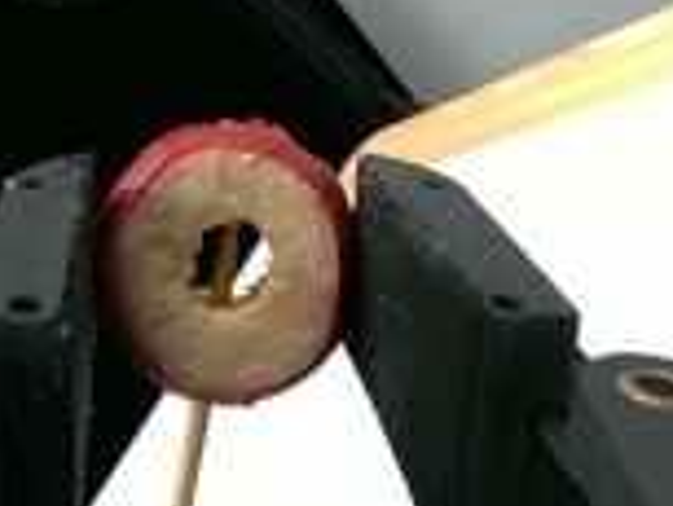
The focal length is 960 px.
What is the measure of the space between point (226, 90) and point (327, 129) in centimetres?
18.9

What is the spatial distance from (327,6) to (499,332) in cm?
166.9

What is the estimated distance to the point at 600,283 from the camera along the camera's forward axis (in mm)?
362

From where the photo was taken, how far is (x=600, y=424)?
0.07 m

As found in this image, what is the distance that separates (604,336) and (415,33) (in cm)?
159.2

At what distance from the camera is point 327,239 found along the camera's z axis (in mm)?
109

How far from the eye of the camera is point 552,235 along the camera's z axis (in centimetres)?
40.6

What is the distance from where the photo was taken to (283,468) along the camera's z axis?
0.43 metres

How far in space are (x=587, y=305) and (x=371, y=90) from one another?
1354 mm

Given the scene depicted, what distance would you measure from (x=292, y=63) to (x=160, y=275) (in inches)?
60.03

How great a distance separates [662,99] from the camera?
1.378 ft

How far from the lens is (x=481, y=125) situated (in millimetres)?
551

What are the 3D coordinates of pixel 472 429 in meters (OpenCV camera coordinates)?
(0.010, 0.014, 0.081)

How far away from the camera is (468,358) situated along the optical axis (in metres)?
0.08

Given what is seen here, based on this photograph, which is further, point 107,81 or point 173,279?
point 107,81

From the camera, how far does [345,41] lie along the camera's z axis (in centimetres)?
170.6

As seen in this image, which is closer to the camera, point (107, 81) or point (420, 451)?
point (420, 451)

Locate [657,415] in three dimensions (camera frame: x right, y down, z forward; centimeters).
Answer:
(2.1, 1.1, 7.2)

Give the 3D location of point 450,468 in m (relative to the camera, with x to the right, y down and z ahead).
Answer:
(0.009, 0.018, 0.084)

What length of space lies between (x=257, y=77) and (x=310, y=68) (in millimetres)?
113
